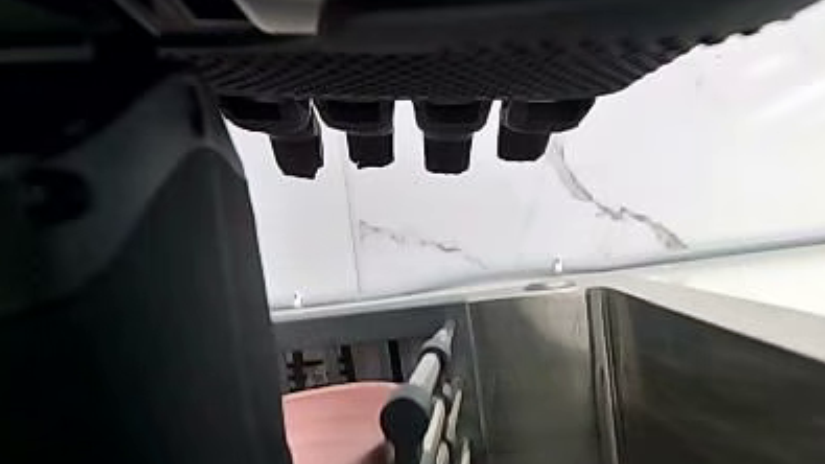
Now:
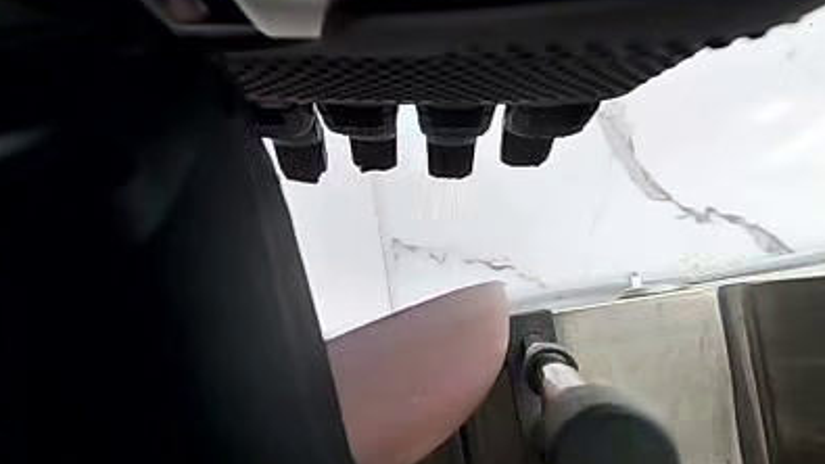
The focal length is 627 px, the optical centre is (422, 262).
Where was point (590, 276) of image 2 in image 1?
[522, 260]
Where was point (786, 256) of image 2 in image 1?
[681, 250]
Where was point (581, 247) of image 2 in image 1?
[517, 236]
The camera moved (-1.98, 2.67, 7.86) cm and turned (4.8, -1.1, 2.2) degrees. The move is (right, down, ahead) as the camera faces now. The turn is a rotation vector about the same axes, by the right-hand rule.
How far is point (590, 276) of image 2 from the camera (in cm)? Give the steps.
Same point in image 1: (522, 260)
Lens distortion: small
Corrected for the turn = (522, 260) rotated by (-4.8, 1.1, -2.2) degrees = (536, 309)
Parallax in x = 536 − 590 = -54 px
Pixels from centre = 536 − 422 = 114 px
Depth = (focal length × move right − pixels from centre × move ahead) / parallax = (627 × (-1.98) − 114 × 7.86) / (-54) = (-1241.46 − 896.04) / (-54) = -2137.5 / (-54) = 39.6 cm
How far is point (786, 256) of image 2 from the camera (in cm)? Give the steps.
Same point in image 1: (681, 250)
Lens distortion: small
Corrected for the turn = (681, 250) rotated by (-4.8, 1.1, -2.2) degrees = (696, 292)
Parallax in x = 696 − 786 = -90 px
Pixels from centre = 696 − 422 = 274 px
Depth = (focal length × move right − pixels from centre × move ahead) / parallax = (627 × (-1.98) − 274 × 7.86) / (-90) = (-1241.46 − 2153.64) / (-90) = -3395.1 / (-90) = 37.7 cm
